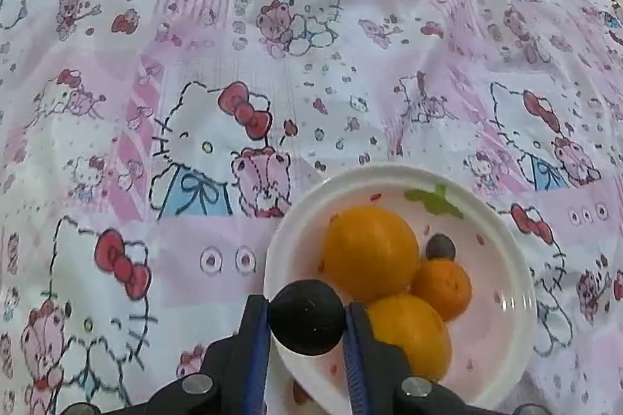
A tool is carried from the dark round fruit located at [307, 317] straight over to the dark grape located at [441, 245]. Does it head left or right in the picture?
right

When the dark grape located at [441, 245] is spotted before the dark round fruit located at [307, 317] during a straight side-to-side glance across the photo, toward which side, right or left, is the glance moving?
left

Suppose the dark grape located at [441, 245] were placed in the dark round fruit located at [307, 317]'s spot. Would it appear larger in the camera image than it does now?
yes

